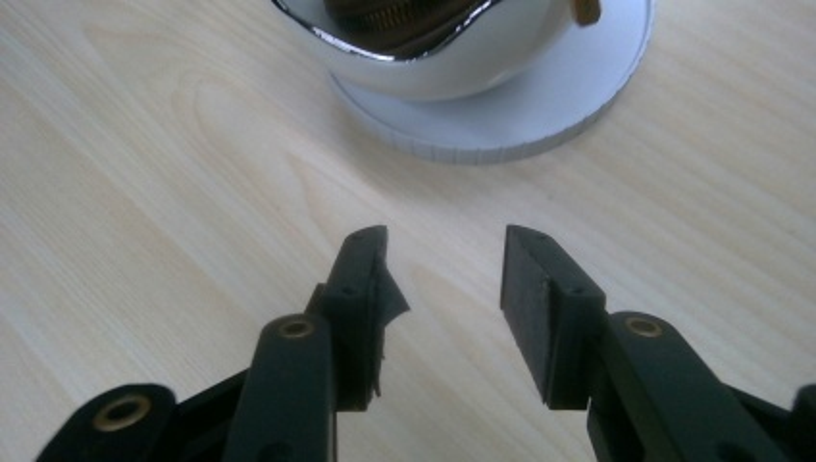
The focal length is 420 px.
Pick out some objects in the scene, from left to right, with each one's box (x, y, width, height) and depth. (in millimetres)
white ceramic bowl: [271, 0, 301, 100]; 128 mm
white round coaster: [331, 0, 323, 164]; 189 mm

